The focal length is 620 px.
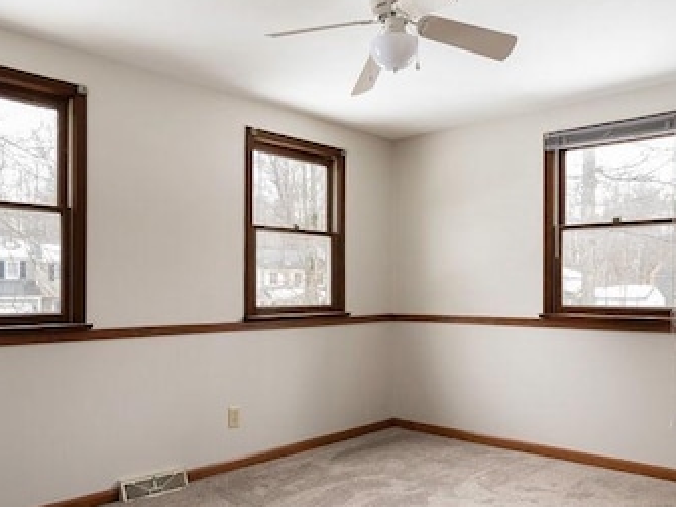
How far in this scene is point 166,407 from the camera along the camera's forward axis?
3589mm

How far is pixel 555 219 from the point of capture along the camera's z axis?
424 centimetres

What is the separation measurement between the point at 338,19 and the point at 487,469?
2767 millimetres

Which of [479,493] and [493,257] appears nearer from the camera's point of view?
[479,493]

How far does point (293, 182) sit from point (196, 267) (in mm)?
1082

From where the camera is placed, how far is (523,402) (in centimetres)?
431

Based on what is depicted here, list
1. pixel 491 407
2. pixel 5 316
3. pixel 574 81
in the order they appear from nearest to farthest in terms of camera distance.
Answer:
pixel 5 316 < pixel 574 81 < pixel 491 407

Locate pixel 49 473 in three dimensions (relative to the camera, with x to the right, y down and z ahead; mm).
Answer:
(-1453, 1112, 3090)

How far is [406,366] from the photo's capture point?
5.05 metres

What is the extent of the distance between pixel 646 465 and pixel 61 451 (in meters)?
3.37

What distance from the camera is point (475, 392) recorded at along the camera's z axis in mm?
4583

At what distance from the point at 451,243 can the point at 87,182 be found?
267 cm

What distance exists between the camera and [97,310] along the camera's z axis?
3.33m

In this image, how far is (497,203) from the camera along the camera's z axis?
4.54m

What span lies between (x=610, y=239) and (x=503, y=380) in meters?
1.23

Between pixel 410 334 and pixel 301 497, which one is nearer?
pixel 301 497

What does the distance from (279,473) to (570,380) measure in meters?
2.00

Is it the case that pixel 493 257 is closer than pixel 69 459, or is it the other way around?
pixel 69 459

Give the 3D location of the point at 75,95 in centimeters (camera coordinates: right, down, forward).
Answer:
(-136, -81, 332)

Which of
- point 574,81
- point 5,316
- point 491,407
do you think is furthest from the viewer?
point 491,407

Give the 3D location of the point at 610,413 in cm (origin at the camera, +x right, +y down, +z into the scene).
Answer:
(174, 102, 390)

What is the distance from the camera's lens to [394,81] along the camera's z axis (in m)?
3.78

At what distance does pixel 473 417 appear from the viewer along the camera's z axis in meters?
4.58
